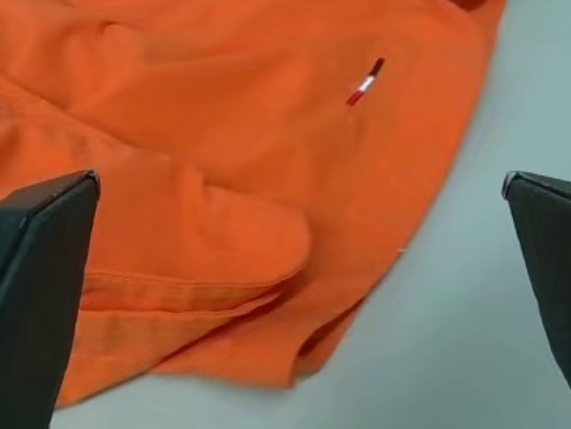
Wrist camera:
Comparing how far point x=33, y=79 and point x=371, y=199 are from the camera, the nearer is point x=371, y=199.
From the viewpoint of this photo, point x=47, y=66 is 29.8 centimetres away.
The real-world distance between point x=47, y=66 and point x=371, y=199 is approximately 17.5 centimetres.
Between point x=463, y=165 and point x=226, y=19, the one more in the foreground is point x=463, y=165.
